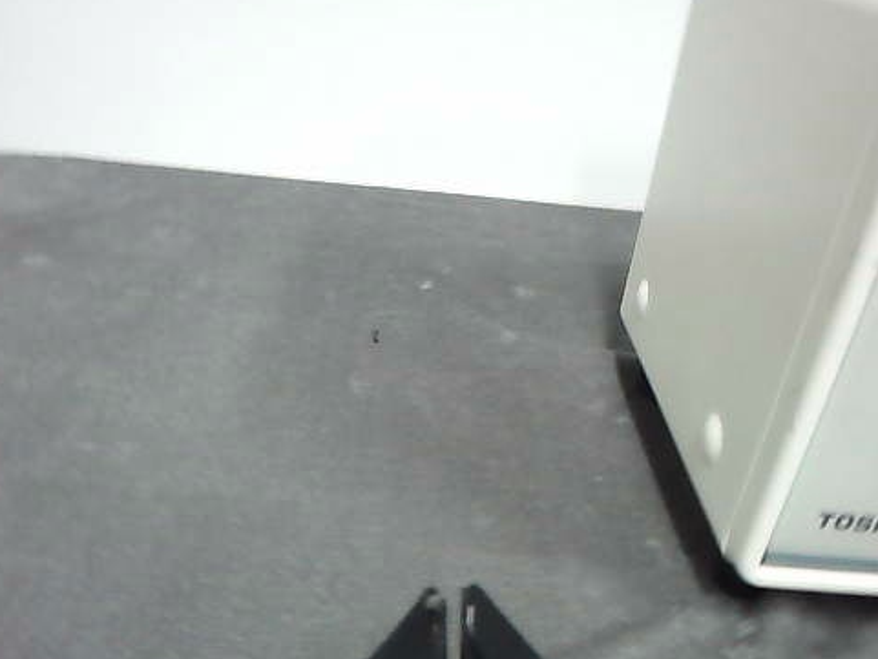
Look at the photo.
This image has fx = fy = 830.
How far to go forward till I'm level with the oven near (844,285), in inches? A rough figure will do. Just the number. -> 5
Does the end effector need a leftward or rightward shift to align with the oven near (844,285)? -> right
